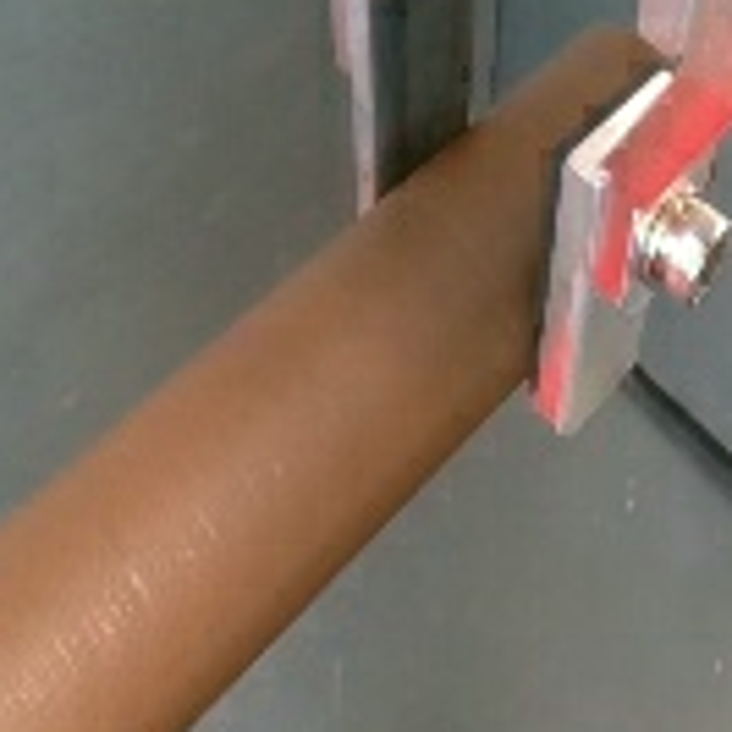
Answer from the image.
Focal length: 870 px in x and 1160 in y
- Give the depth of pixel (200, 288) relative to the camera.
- Roughly 37.4 centimetres from the viewpoint.
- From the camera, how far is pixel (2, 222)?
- It's about 33.9 centimetres away.
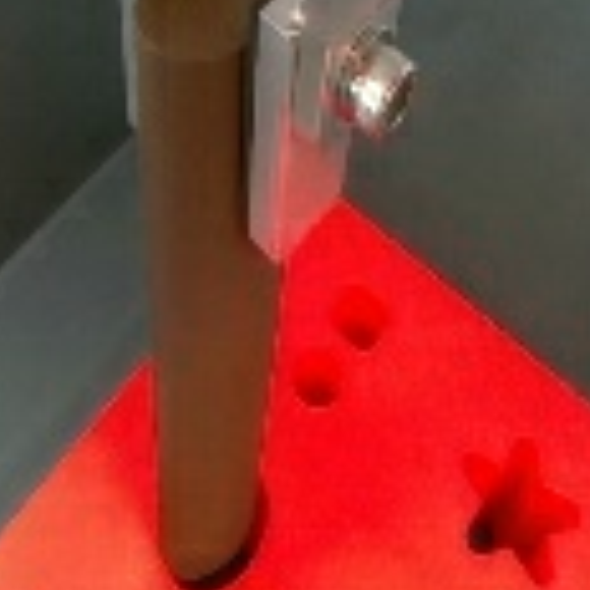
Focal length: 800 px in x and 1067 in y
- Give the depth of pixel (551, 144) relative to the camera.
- Roughly 30.9 centimetres from the viewpoint.
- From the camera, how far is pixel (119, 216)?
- It's about 35.8 centimetres away.
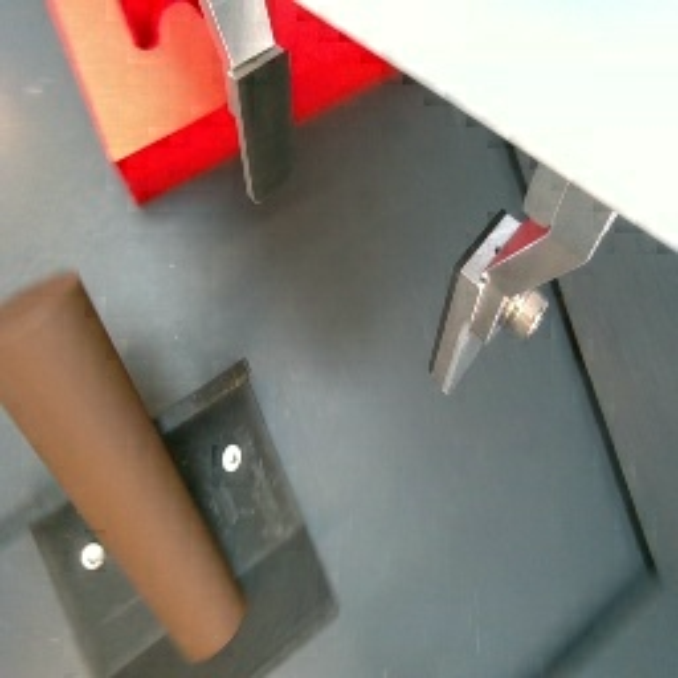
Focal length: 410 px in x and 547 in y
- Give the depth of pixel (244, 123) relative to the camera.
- Roughly 13.7 centimetres from the viewpoint.
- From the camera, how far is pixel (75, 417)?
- It's about 12.7 centimetres away.
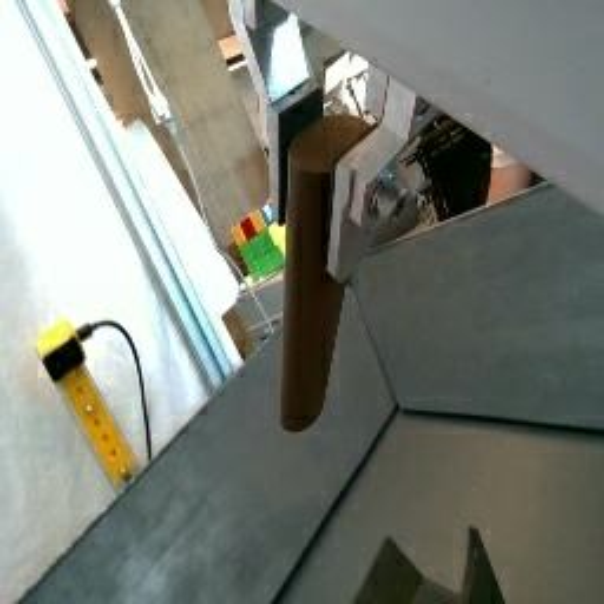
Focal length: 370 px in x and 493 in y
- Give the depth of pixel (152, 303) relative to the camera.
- Roughly 58.5 centimetres from the viewpoint.
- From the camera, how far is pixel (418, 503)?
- It's about 40.5 centimetres away.
